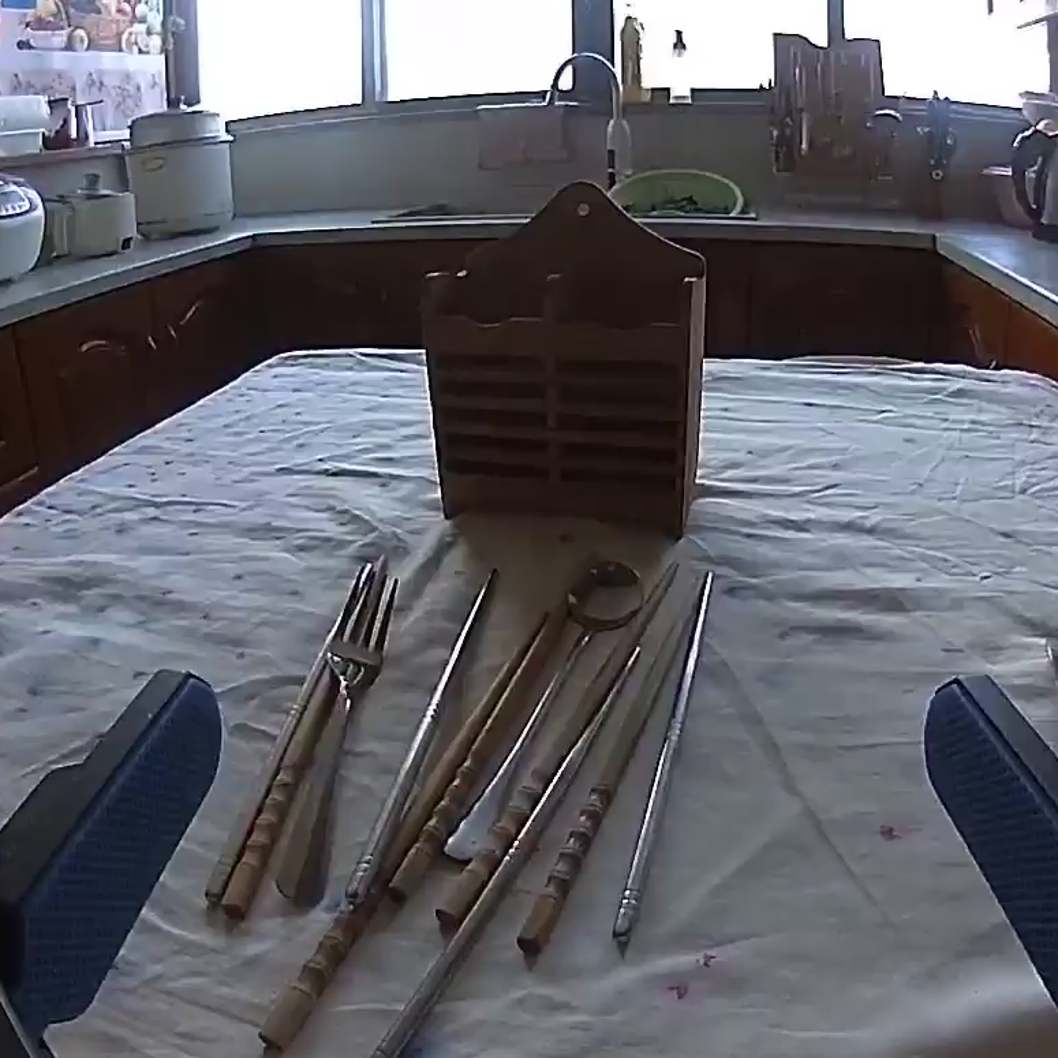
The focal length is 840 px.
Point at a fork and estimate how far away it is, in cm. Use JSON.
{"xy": [359, 650], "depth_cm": 35.1}
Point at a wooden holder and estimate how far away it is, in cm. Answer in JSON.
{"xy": [564, 341], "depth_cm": 44.1}
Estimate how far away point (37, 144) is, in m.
1.68
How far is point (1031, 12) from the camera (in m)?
1.46
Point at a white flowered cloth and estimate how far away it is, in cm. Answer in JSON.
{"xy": [822, 1057], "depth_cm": 16.4}
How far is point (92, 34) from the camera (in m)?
1.94
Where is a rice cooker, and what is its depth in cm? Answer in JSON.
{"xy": [178, 150], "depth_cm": 175.2}
